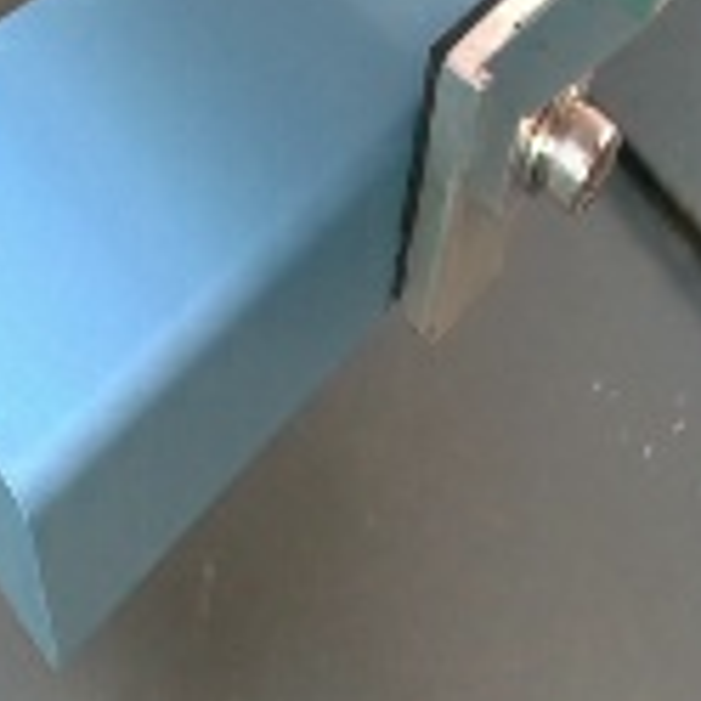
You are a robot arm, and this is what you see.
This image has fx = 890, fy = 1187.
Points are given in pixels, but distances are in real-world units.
distance the spot at pixel column 87, row 319 and the spot at pixel column 477, row 686 Answer: Approximately 14.9 cm.
Which is closer: the spot at pixel column 8, row 517, the spot at pixel column 647, row 517? Answer: The spot at pixel column 8, row 517.
Estimate how far the spot at pixel column 647, row 517 lies from the spot at pixel column 70, row 42 in the physical scene. Answer: Approximately 18.6 cm.
Tell me the distance between the camera and the spot at pixel column 302, row 630. Answer: Approximately 22.2 cm.
I want to know how far the spot at pixel column 477, row 686 is from the camera. Answer: Approximately 22.3 cm.
